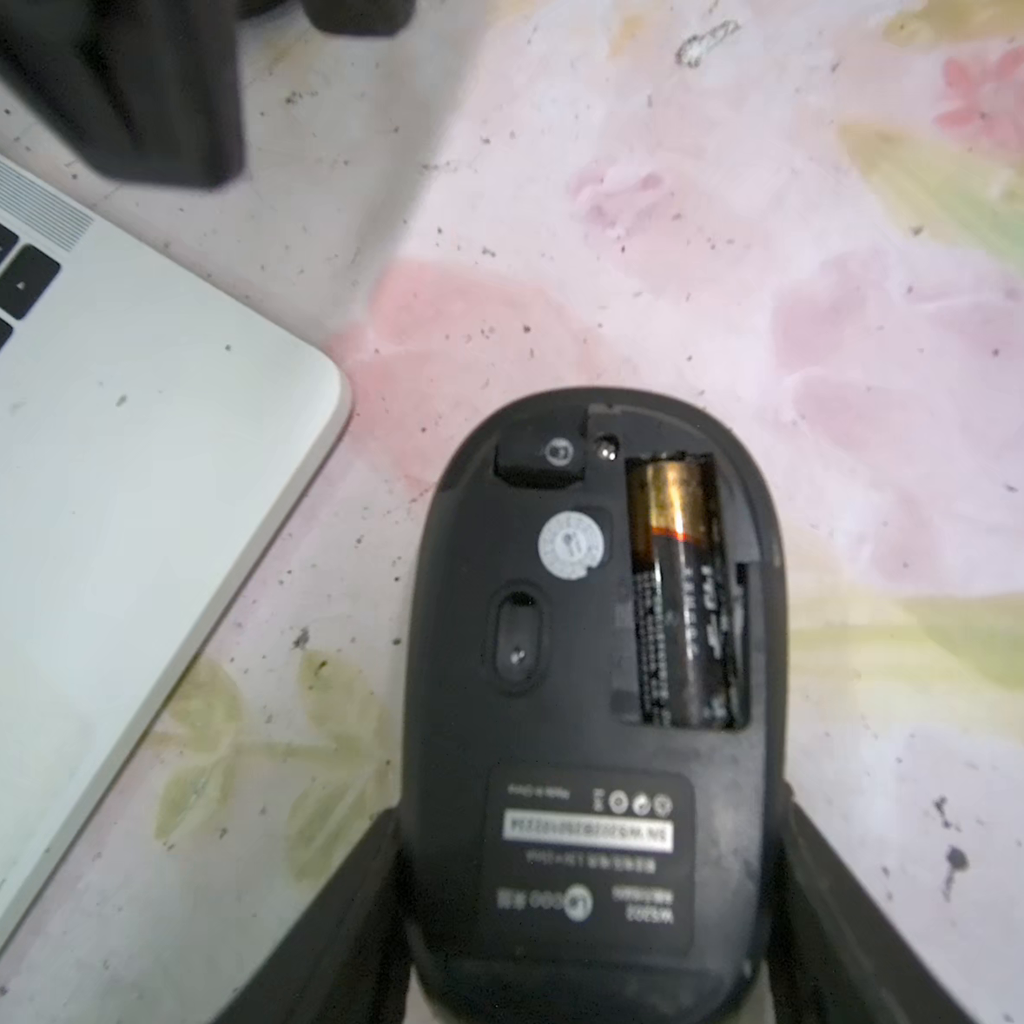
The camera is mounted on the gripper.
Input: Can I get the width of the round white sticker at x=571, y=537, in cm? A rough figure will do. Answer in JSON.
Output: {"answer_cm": 1}
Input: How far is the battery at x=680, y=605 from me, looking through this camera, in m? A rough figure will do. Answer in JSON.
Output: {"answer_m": 0.09}
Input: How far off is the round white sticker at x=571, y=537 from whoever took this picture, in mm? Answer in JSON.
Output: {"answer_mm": 94}
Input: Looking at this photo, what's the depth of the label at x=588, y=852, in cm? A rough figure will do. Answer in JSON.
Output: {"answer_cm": 8}
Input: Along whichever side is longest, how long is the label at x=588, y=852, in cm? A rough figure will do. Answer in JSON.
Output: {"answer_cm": 3}
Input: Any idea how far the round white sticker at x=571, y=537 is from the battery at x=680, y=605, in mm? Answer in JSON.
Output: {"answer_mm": 20}
